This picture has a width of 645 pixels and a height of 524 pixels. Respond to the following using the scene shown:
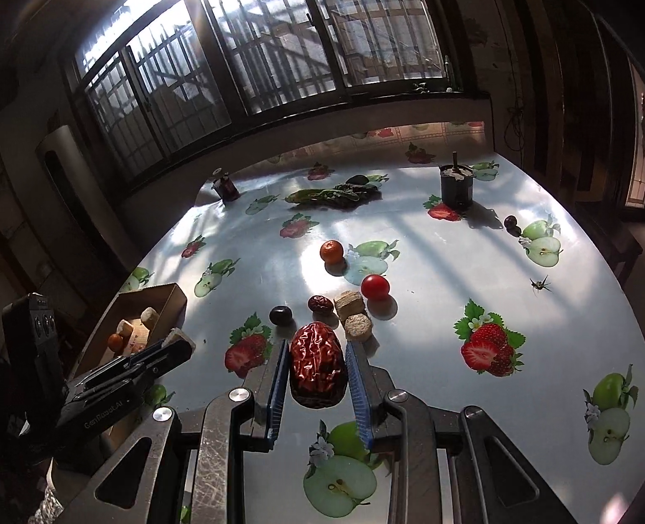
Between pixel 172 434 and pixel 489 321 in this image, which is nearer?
pixel 172 434

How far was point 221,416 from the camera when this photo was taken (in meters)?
0.063

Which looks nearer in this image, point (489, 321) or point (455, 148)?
point (489, 321)

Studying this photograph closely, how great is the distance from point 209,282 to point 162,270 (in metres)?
0.203

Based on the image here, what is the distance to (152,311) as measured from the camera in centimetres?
35.0

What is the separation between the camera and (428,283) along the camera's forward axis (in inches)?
11.41

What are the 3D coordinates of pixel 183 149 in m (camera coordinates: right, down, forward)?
(-0.956, -0.806, 1.477)

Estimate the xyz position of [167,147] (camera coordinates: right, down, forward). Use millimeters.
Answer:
(-1097, -845, 1473)

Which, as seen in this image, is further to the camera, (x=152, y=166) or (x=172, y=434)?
(x=152, y=166)

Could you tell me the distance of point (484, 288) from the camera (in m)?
0.256

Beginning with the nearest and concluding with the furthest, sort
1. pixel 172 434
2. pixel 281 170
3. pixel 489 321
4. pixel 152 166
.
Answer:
pixel 172 434
pixel 489 321
pixel 281 170
pixel 152 166

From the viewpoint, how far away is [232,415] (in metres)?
0.064

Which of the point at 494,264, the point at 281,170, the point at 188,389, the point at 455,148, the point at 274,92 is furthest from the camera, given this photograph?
the point at 274,92

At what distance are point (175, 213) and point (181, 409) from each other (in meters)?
1.772

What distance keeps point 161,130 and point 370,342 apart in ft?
6.382

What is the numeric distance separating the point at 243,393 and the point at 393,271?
27.4cm

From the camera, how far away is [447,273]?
0.293 meters

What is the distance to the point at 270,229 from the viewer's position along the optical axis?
49.7 cm

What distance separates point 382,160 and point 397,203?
0.233 metres

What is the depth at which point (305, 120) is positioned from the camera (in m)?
1.183

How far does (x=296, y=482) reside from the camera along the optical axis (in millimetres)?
157

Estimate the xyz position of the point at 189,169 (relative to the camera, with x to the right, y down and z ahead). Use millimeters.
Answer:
(-853, -610, 1427)

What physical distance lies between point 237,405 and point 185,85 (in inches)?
72.38
